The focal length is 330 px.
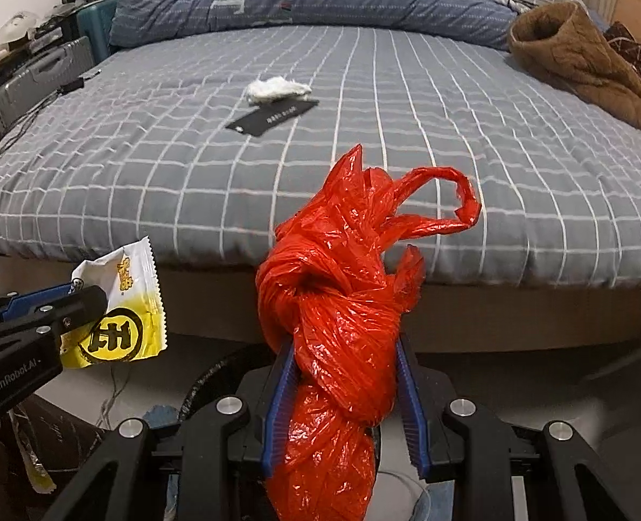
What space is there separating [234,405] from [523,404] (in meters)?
0.773

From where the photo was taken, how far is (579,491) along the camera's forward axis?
1.48 inches

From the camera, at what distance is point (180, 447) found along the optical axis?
6.5cm

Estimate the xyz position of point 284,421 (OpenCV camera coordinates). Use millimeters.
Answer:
(-11, 45, 85)

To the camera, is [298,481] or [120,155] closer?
[298,481]

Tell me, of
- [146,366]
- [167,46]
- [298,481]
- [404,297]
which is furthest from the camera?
[167,46]

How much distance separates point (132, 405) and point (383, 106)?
801mm

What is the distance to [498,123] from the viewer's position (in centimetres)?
39.3

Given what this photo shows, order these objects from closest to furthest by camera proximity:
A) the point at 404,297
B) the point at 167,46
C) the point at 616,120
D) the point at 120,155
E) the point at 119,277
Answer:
the point at 404,297
the point at 119,277
the point at 120,155
the point at 616,120
the point at 167,46

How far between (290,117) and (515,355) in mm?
718

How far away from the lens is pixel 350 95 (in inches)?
17.00

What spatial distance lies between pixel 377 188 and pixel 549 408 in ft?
2.541

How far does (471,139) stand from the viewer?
0.343 metres

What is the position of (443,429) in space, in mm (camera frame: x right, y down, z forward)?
(28, 40, 67)

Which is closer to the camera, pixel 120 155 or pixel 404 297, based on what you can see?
pixel 404 297

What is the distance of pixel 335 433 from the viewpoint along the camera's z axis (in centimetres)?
9.2

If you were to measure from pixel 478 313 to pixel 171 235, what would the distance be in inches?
13.92

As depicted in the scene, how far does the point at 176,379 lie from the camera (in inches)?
27.19

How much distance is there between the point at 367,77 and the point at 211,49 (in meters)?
0.521

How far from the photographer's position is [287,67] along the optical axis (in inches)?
21.32

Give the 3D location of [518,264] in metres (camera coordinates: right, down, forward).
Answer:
(0.190, 0.004, 0.279)

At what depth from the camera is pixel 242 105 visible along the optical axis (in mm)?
422

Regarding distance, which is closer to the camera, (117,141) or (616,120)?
(117,141)
